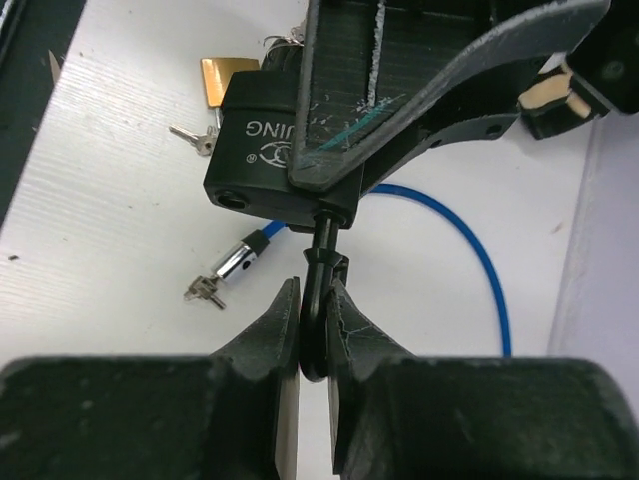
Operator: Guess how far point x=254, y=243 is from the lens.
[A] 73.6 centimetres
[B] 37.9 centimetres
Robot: B
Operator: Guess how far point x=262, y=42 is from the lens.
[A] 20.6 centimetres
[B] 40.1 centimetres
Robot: B
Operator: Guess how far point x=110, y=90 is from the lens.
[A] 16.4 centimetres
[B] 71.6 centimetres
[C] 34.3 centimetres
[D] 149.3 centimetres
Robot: C
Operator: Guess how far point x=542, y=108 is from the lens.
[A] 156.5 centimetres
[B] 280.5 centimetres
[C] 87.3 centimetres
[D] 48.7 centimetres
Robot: D
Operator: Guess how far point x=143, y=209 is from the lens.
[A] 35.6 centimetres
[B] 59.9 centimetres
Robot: A
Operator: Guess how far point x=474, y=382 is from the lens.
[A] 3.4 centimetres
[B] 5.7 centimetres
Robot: A
